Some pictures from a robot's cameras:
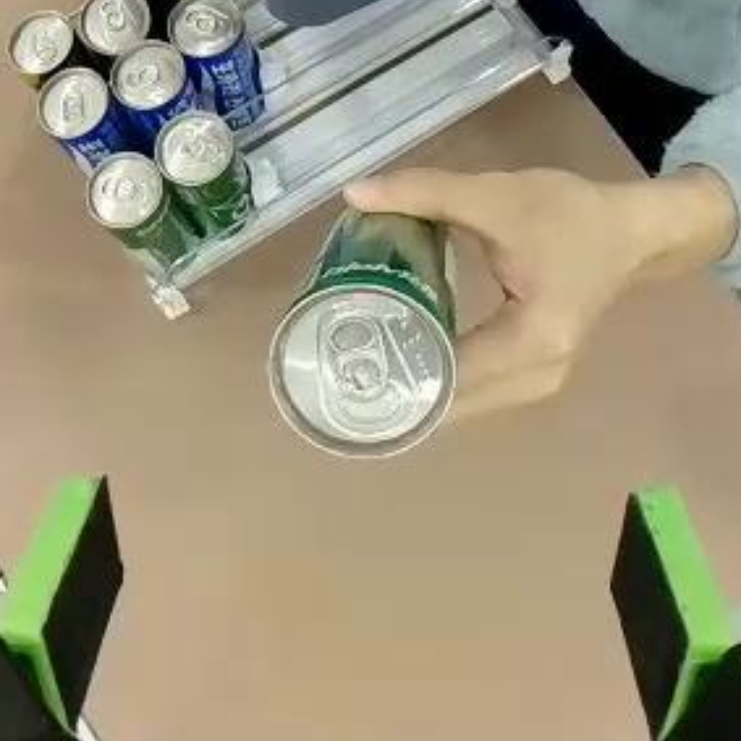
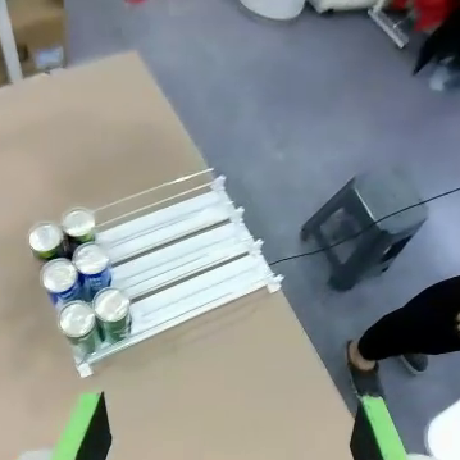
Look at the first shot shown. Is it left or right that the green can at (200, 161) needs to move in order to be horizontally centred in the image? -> right
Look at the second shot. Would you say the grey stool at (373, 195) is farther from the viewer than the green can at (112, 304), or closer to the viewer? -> farther
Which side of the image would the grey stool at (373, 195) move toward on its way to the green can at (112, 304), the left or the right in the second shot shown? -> left
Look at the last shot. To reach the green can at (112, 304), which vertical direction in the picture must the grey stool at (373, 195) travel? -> down
